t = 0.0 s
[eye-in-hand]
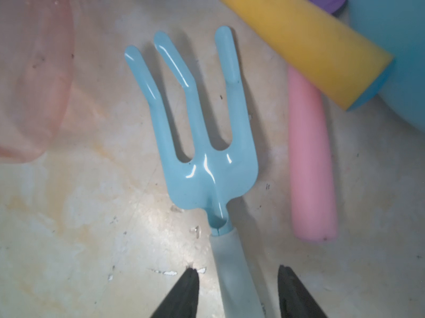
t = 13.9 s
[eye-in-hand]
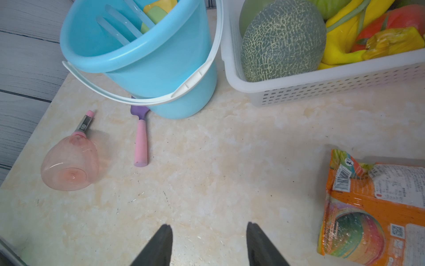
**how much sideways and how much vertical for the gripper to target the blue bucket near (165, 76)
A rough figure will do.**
left 6 cm, then up 7 cm

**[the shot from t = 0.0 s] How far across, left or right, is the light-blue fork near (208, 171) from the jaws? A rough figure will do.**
left 2 cm

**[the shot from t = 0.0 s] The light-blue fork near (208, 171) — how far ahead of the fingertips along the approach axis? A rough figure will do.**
3 cm

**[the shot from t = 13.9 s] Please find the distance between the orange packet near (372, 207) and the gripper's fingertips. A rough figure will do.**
21 cm

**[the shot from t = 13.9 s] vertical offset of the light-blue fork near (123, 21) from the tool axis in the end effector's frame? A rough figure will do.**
up 14 cm

